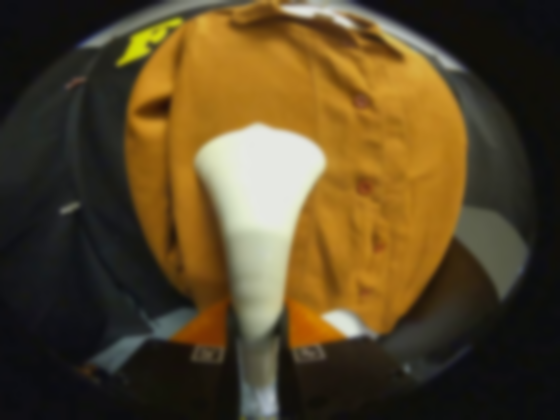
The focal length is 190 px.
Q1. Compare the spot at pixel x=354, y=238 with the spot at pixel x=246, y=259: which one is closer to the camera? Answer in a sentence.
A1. In the comparison between the spot at pixel x=354, y=238 and the spot at pixel x=246, y=259, the closer to the camera is the spot at pixel x=246, y=259.

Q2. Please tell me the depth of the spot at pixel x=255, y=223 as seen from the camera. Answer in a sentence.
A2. The z-distance from the camera to the spot at pixel x=255, y=223 is 11.4 cm.

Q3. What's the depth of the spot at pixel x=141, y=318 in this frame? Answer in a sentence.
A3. The spot at pixel x=141, y=318 has a depth from the camera of 83.0 cm.

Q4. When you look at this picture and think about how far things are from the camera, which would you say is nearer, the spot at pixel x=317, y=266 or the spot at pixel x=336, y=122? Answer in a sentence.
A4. From the camera's viewpoint, the closer of the spot at pixel x=317, y=266 and the spot at pixel x=336, y=122 is the spot at pixel x=336, y=122.

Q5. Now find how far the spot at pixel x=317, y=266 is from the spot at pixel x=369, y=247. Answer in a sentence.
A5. The vector from the spot at pixel x=369, y=247 to the spot at pixel x=317, y=266 has a length of 6.3 cm.

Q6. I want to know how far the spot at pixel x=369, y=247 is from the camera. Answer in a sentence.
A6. The spot at pixel x=369, y=247 appears at a camera distance of 19.2 cm.

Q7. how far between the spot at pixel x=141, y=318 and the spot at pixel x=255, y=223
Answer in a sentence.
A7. The Euclidean distance from the spot at pixel x=141, y=318 to the spot at pixel x=255, y=223 measures 142.5 cm.

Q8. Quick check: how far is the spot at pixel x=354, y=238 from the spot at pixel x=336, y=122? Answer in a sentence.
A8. The spot at pixel x=336, y=122 lies at a distance from the spot at pixel x=354, y=238 of about 13.2 cm.

